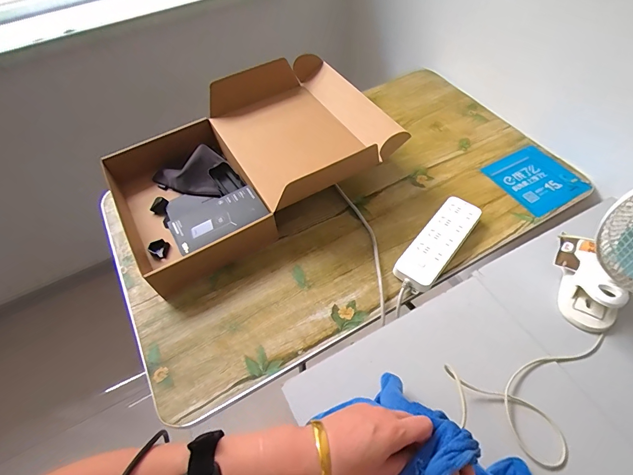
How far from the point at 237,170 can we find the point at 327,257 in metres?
0.285

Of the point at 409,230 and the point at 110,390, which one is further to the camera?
the point at 110,390

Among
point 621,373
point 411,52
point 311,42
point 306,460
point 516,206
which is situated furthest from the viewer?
point 411,52

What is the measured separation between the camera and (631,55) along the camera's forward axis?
4.041 ft

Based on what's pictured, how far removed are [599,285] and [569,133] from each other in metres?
1.123

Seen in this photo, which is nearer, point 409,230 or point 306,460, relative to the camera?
point 306,460

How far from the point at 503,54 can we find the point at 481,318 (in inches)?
49.61

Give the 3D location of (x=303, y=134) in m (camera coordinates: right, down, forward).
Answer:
(-0.030, -0.239, 0.839)

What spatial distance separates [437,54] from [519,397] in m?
1.371

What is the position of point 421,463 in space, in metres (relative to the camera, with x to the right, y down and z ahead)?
(0.093, 0.202, 0.322)

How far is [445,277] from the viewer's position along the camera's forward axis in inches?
27.55

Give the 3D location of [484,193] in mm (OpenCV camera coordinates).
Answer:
(374, -99, 806)

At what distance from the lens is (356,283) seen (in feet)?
2.274

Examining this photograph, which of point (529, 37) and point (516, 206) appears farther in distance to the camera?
point (529, 37)

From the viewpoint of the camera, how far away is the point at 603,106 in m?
1.350

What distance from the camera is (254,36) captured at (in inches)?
46.89

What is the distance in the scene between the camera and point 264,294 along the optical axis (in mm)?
687

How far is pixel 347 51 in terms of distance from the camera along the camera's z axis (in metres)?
1.460

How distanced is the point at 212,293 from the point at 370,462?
463 mm

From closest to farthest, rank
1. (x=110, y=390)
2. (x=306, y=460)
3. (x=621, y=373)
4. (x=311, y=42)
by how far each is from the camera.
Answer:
(x=306, y=460) < (x=621, y=373) < (x=311, y=42) < (x=110, y=390)

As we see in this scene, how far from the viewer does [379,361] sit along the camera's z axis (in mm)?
588

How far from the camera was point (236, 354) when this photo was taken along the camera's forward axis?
2.051 ft

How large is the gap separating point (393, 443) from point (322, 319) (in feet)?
1.140
